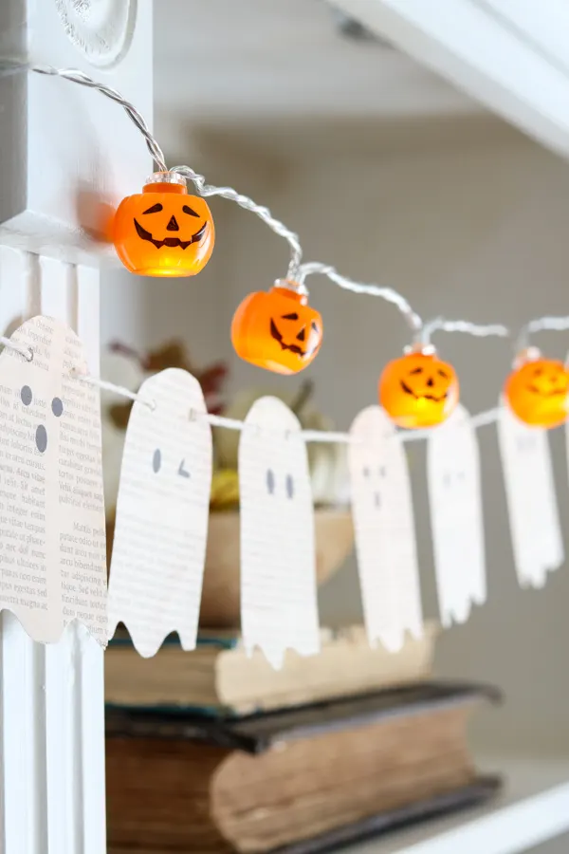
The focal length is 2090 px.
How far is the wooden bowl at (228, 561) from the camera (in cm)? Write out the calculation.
Endpoints: (205, 551), (351, 551)
Physical size ≈ 7.8 cm
Size in the image = 351 - 205 = 146 px
Depth = focal length × physical size / size in the image = 2090 × 7.8 / 146 = 111.7 cm
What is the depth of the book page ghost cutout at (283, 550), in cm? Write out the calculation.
Endpoints: (266, 397), (280, 667)
Physical size ≈ 12.5 cm
Size in the image = √((280 - 266)² + (667 - 397)²) = 270 px
Depth = focal length × physical size / size in the image = 2090 × 12.5 / 270 = 96.8 cm
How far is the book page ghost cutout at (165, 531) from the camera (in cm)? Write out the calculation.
Endpoints: (176, 369), (147, 657)
Physical size ≈ 12.2 cm
Size in the image = √((176 - 147)² + (657 - 369)²) = 289 px
Depth = focal length × physical size / size in the image = 2090 × 12.2 / 289 = 88.2 cm
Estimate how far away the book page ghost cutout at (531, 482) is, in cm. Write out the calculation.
Endpoints: (501, 399), (526, 587)
Physical size ≈ 11.2 cm
Size in the image = √((526 - 501)² + (587 - 399)²) = 190 px
Depth = focal length × physical size / size in the image = 2090 × 11.2 / 190 = 123.2 cm
